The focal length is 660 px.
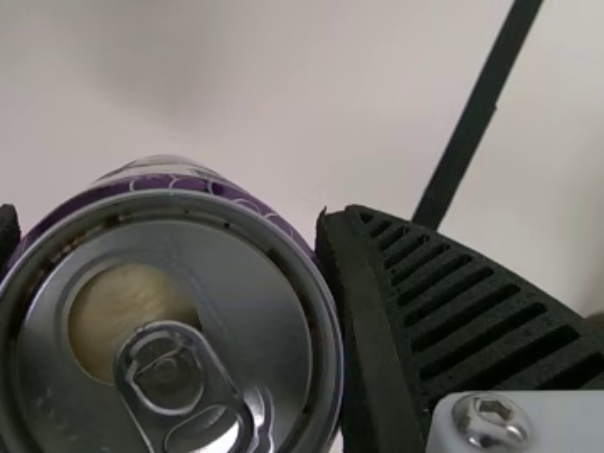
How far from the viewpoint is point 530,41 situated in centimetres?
43.1

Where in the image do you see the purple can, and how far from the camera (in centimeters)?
(169, 369), 9.4 centimeters

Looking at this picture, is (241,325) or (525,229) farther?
(525,229)

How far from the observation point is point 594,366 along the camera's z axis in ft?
0.27

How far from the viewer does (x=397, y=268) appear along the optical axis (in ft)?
0.34

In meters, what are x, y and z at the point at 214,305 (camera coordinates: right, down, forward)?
(-0.013, 0.012, 0.100)

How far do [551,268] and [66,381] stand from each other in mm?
389

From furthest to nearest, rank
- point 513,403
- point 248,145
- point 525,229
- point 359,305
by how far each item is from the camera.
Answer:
1. point 525,229
2. point 248,145
3. point 359,305
4. point 513,403

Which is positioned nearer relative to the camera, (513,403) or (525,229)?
(513,403)

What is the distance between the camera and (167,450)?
0.10 meters

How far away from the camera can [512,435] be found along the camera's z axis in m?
0.07

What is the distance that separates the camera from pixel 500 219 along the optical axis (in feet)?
1.39

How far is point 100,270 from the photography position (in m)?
0.10

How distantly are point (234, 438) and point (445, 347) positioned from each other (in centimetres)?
3.4

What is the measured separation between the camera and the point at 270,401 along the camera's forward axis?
10.2 cm

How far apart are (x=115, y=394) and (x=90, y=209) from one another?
0.091 ft

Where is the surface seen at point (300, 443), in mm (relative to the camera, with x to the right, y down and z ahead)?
(-1, 33, 103)

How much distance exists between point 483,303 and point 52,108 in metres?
0.30
